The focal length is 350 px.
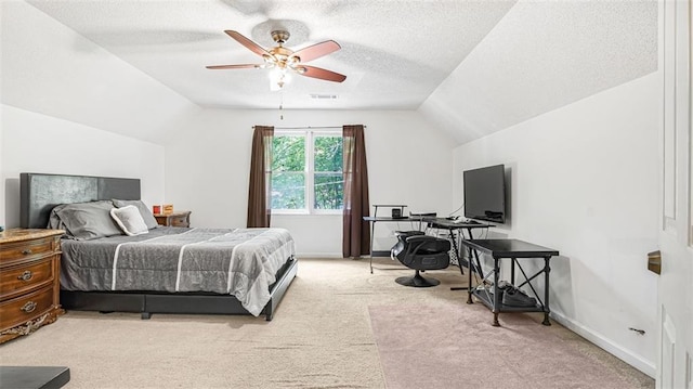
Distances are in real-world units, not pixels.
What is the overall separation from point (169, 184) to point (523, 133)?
5.51 meters

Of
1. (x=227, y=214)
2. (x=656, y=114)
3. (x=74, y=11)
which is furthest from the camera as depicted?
(x=227, y=214)

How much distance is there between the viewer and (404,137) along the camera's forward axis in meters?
6.14

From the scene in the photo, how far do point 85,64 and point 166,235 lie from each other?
1895 millimetres

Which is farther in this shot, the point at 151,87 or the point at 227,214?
the point at 227,214

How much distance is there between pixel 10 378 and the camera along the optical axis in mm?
961

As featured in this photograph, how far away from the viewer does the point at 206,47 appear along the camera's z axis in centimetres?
344

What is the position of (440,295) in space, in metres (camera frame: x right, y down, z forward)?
(1.06, 1.13, 3.95)

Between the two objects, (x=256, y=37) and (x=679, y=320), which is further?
(x=256, y=37)

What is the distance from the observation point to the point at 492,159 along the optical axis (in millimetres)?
4648

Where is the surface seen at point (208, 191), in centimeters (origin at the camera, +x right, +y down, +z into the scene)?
(-240, -6, 609)

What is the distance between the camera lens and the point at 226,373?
2301 millimetres

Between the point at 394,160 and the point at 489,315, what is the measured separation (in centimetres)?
336

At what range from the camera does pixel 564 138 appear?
3.12m

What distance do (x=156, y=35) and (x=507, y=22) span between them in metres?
3.03

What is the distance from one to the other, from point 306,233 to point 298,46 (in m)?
3.44

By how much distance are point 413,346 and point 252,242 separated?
5.76 ft

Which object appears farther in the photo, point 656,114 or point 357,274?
point 357,274

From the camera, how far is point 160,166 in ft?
19.6

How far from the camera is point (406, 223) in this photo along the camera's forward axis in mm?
6109

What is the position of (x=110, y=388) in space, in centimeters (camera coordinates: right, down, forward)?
(-142, 117, 212)

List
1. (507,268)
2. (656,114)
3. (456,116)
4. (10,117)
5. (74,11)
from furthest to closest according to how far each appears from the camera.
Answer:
(456,116)
(507,268)
(10,117)
(74,11)
(656,114)

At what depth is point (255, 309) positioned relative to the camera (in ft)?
10.0
